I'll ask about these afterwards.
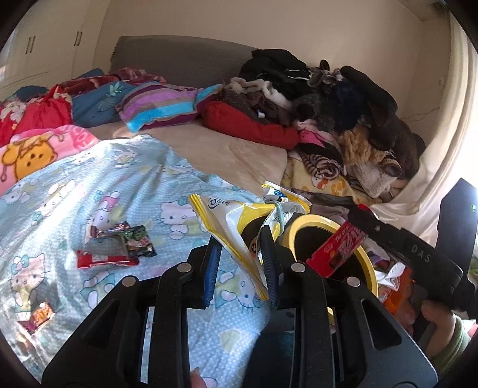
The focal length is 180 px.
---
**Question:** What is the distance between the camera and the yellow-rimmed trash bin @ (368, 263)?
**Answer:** 14 inches.

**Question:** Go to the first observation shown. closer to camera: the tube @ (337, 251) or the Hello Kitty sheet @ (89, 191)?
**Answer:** The tube.

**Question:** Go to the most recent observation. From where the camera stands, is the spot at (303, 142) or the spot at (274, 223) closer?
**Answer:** The spot at (274, 223).

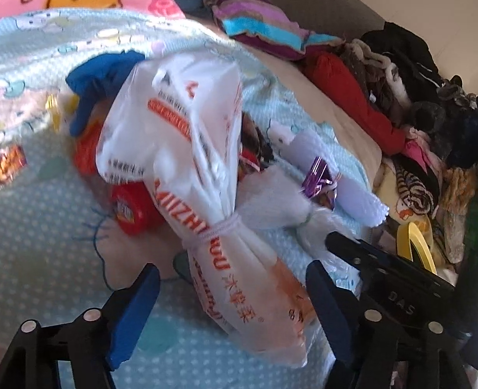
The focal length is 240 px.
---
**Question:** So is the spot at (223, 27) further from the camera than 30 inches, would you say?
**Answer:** No.

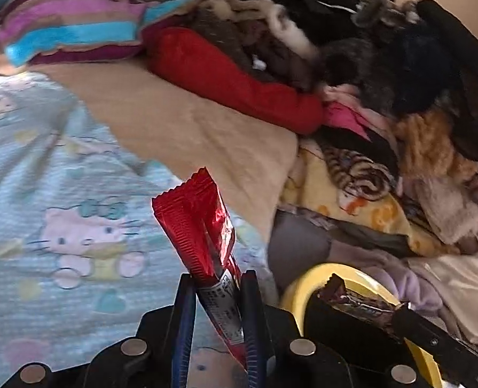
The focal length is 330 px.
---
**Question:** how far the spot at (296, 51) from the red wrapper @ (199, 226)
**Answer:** 38 inches.

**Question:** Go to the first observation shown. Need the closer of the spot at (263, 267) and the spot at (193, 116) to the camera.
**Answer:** The spot at (263, 267).

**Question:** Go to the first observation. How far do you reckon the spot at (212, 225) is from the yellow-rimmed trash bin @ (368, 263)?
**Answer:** 18 inches.

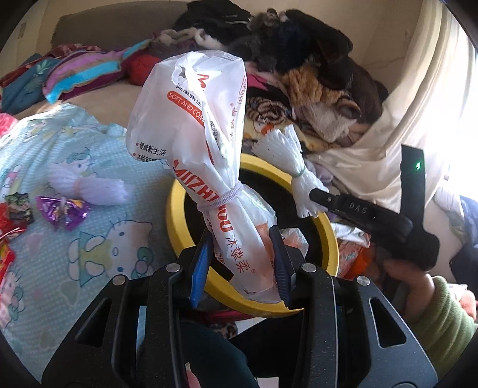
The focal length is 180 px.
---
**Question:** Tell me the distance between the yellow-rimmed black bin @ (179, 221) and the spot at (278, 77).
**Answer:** 32 inches.

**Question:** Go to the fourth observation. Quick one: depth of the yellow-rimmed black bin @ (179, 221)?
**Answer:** 7 inches.

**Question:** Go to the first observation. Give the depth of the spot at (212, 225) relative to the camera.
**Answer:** 4 inches.

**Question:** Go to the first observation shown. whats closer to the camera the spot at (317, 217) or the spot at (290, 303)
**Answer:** The spot at (290, 303).

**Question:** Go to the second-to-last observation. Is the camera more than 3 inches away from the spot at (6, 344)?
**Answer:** Yes.

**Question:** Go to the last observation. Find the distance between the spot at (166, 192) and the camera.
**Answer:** 11 inches.

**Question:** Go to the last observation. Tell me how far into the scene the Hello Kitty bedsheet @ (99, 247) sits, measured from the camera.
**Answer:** 6 inches.

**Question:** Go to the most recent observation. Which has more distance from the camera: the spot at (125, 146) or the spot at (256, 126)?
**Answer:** The spot at (256, 126).

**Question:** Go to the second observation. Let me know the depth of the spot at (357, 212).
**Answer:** 11 inches.

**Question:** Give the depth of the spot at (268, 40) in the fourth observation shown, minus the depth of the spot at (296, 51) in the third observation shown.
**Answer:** -10 inches.

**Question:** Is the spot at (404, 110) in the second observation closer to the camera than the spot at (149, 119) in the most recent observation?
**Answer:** No.

